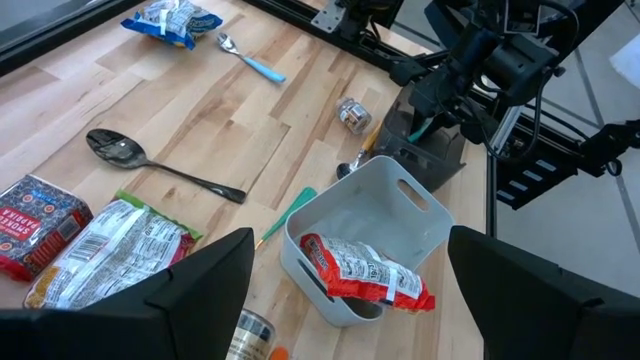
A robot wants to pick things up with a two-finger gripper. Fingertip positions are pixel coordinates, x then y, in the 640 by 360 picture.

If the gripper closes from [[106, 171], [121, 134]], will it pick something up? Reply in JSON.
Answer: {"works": true}

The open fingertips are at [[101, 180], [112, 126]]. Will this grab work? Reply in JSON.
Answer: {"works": true}

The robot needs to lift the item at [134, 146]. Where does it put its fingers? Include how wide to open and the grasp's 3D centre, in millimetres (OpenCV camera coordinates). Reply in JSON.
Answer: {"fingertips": [[101, 175], [125, 132]], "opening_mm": 72, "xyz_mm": [-263, -38, 404]}

